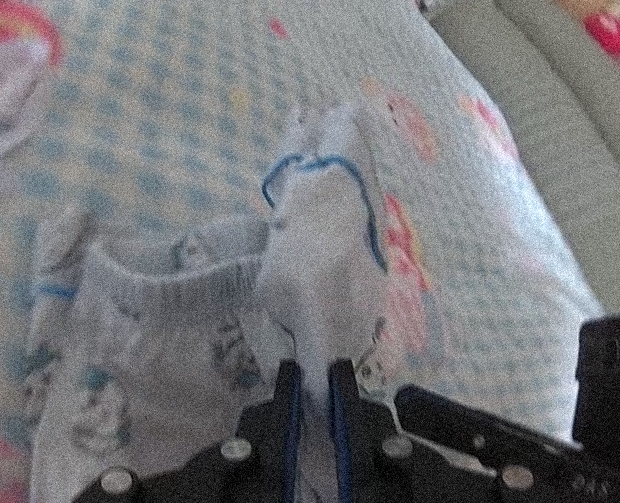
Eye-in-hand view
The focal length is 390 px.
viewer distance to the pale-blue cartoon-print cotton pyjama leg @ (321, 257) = 11.8 centimeters
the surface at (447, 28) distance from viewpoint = 122.7 centimeters
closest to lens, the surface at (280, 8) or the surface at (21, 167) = The surface at (21, 167)
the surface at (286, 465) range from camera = 7.4 centimeters
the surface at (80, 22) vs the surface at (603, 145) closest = The surface at (80, 22)
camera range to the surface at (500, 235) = 54.8 centimeters
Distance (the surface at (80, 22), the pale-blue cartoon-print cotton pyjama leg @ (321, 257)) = 27.3 centimeters
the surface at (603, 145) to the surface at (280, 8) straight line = 87.7 centimeters
